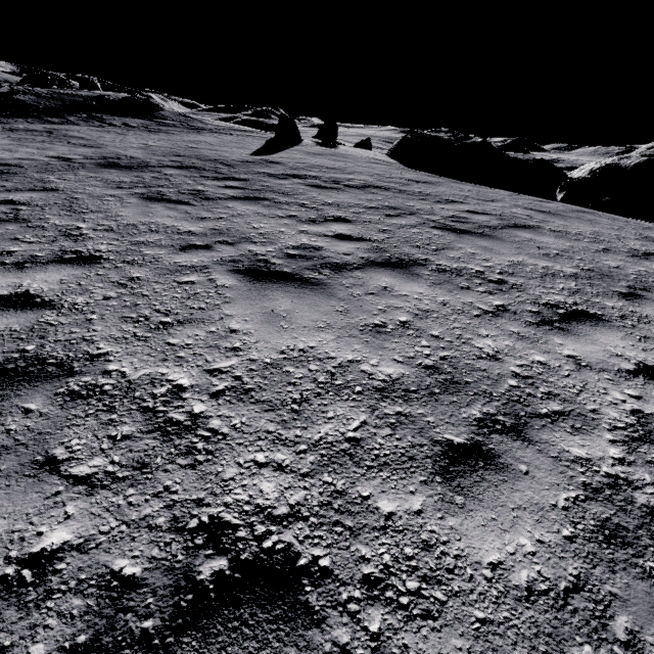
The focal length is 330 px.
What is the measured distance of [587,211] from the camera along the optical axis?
946 centimetres

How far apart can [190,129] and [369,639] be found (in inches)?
912

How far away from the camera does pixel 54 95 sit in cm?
2134

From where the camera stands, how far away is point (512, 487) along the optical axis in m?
1.81

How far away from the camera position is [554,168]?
17.8 metres

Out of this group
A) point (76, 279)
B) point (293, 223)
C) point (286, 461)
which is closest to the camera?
point (286, 461)

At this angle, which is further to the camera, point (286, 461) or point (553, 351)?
point (553, 351)

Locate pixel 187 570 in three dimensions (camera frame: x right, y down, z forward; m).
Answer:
(-0.59, 1.02, 1.37)

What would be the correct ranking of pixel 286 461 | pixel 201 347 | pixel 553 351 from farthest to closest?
pixel 553 351 → pixel 201 347 → pixel 286 461

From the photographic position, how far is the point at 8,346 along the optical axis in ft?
8.14

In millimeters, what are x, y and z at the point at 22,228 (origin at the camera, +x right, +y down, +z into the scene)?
(-4296, -1394, 4621)

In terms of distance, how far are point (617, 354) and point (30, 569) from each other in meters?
4.36

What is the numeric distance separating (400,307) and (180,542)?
2.75m

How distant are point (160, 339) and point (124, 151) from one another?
11.8m

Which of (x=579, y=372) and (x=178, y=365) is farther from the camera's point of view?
(x=579, y=372)

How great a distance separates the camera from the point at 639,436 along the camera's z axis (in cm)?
220

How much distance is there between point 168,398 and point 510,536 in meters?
2.10

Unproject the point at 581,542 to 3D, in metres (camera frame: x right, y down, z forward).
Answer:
(1.24, 1.05, 1.59)

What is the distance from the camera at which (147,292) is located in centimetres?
334

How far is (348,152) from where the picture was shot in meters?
17.0

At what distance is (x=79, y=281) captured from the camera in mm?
3434

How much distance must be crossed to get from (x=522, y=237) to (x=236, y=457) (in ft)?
21.5

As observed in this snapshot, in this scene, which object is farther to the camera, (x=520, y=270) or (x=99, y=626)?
(x=520, y=270)
